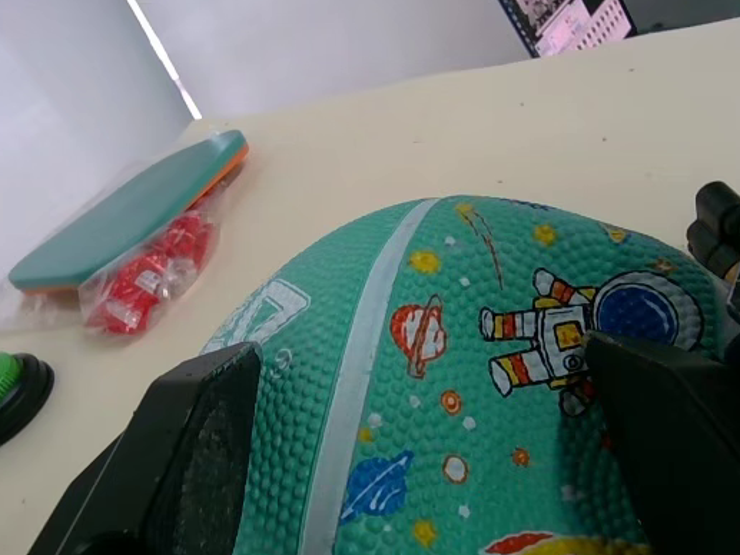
Query: Estimate, in the real 3D scene, the distance from the surface at (593, 529) to the surface at (344, 259). (in cm)
Result: 6.1 cm
Query: need distance the surface at (606, 398) to the surface at (112, 355)
(in cm)
Result: 42.0 cm
Query: Less than 20 cm between the lens and the surface at (587, 445)? Reply YES or NO.
Result: YES
Query: Camera-to-surface at (182, 90) range? (in cm)
Result: 91.7 cm
Query: Okay, the surface at (593, 529) versus the surface at (112, 355): which one's closer to the camera?
Result: the surface at (593, 529)
Query: the depth at the surface at (344, 259)? (in cm)
Result: 10.8 cm
Query: Looking at this photo, what's the depth of the surface at (297, 368)? (in cm)
Result: 9.2 cm
